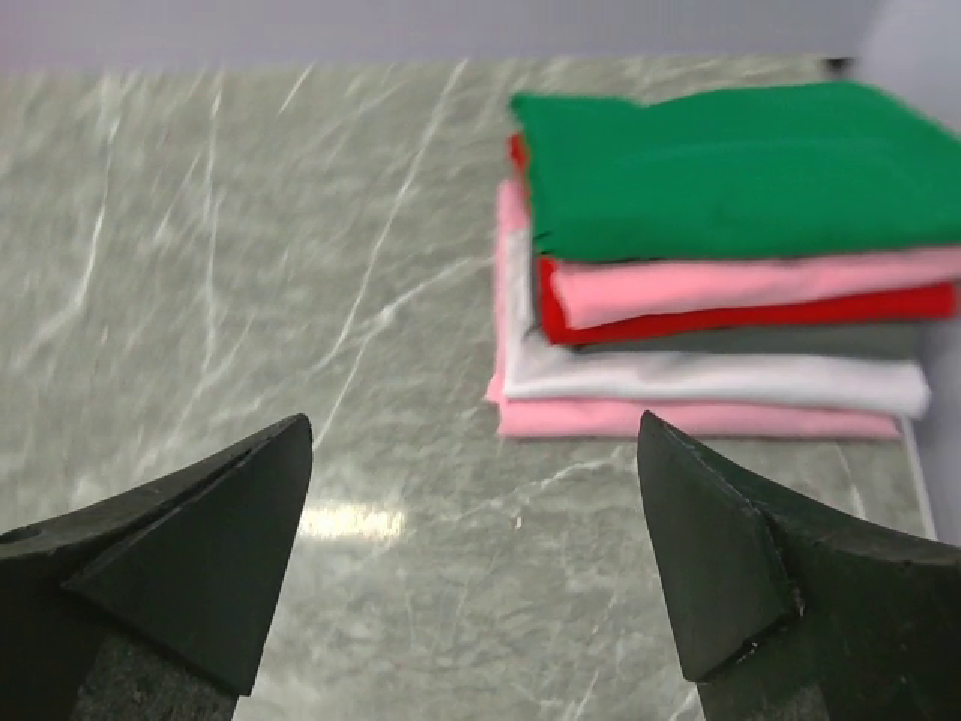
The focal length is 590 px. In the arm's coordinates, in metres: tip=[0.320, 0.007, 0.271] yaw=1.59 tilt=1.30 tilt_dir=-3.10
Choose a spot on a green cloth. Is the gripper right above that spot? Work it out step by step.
Green cloth: pixel (786, 171)
Where the gripper would land: (526, 548)
Error right in the image ~ 0.162 m
Error up in the image ~ 0.194 m
Image right, in the arm's axes = (cos(yaw), sin(yaw)) = (cos(1.59), sin(1.59)) = (-0.019, 1.000)
Image up, in the arm's axes = (-sin(yaw), cos(yaw)) = (-1.000, -0.019)
Move = error right * image right + error up * image up = 0.162 * (-0.019, 1.000) + 0.194 * (-1.000, -0.019) = (-0.197, 0.158) m
Target = tip + move = (0.320, 0.007) + (-0.197, 0.158) = (0.123, 0.165) m
Distance to move = sqrt((-0.197)**2 + 0.158**2) = 0.253 m
Lined up (within 0.02 m)? 0.253 >= 0.02, so no
